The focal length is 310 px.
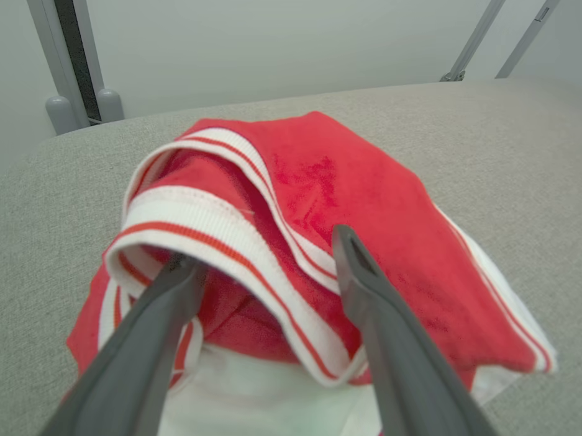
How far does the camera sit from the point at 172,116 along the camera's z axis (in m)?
0.33

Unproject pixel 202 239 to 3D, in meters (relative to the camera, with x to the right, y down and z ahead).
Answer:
(-0.024, 0.006, 0.080)

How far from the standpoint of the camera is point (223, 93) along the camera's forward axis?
0.66 meters

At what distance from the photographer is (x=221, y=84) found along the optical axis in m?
0.64

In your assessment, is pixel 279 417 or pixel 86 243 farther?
pixel 86 243

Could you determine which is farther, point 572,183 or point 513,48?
point 513,48

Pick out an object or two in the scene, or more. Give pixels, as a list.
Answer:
- clothing [351, 200]

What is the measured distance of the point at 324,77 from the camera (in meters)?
0.77

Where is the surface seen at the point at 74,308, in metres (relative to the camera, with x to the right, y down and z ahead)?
(-0.124, 0.052, 0.166)

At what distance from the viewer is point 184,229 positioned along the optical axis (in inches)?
3.11

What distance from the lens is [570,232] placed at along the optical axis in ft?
0.91

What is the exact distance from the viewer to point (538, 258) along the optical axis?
248mm

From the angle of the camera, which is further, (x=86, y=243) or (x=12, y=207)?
(x=12, y=207)

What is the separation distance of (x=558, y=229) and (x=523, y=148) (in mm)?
133

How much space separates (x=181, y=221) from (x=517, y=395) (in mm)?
211

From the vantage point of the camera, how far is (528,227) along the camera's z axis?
269 millimetres

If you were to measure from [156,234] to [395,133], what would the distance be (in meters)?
0.32

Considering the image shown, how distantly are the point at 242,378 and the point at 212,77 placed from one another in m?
0.64
